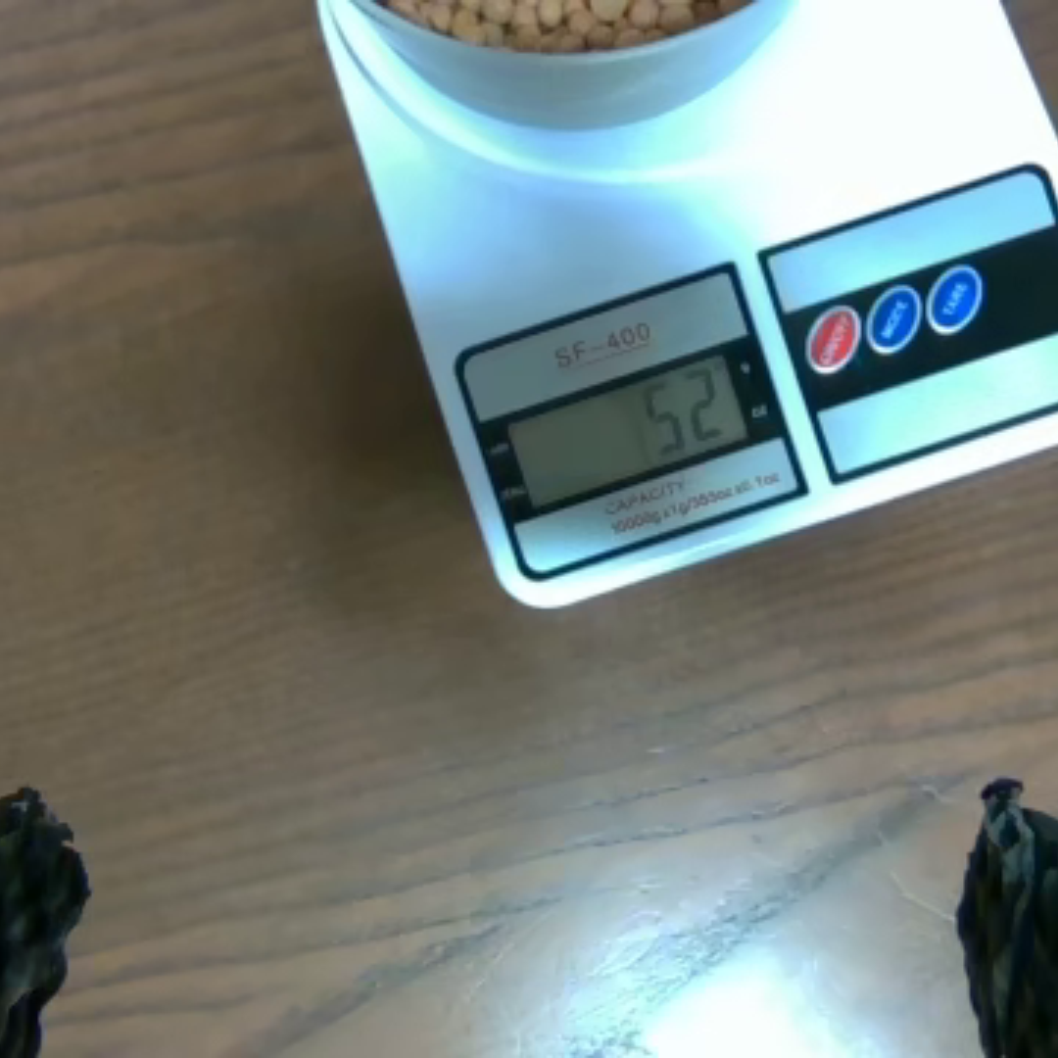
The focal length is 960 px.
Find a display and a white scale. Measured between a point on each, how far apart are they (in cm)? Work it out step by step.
Display: at (650, 424), depth ≈ 21.7 cm
White scale: at (762, 298), depth ≈ 21.6 cm
Gap in the image plane ≈ 3.8 cm
Depth gap = 21.7 - 21.6 = 0.1 cm
Distance = √(gap in the image plane² + depth gap²) = √(3.8² + 0.1²) = 3.8 cm
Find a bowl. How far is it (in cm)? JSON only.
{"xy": [592, 89], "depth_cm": 18.5}
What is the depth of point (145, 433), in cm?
24.4
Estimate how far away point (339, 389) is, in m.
0.242
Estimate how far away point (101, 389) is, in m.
0.246
